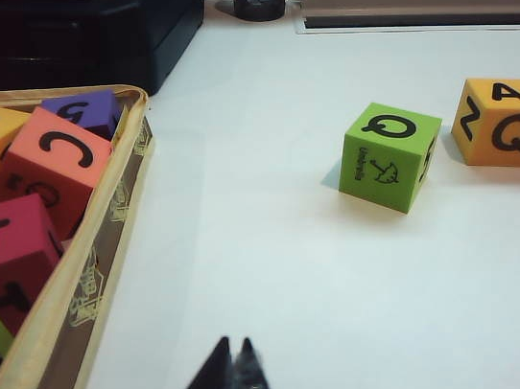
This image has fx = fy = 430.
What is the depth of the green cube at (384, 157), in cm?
30.6
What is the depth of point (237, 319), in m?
0.235
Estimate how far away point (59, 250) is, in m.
0.236
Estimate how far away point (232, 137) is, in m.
0.377
